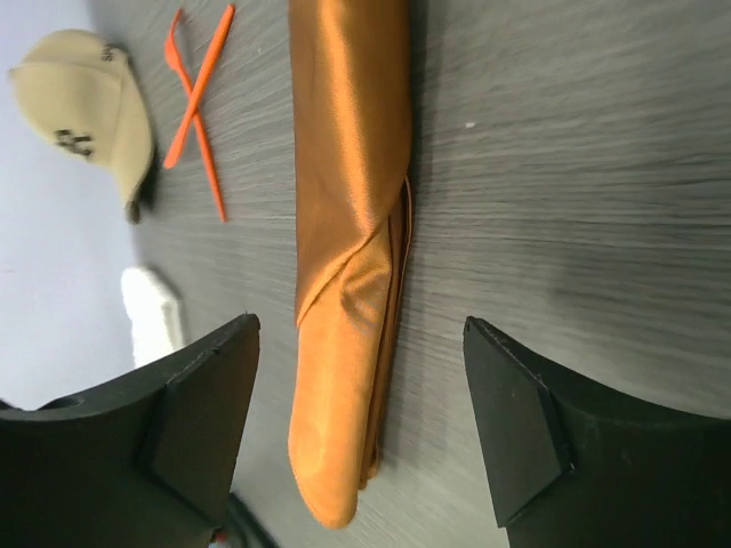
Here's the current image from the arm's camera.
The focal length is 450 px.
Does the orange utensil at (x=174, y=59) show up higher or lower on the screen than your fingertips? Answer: higher
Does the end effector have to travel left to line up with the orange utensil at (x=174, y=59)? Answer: yes
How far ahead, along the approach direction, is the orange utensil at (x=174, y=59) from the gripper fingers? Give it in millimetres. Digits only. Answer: 284
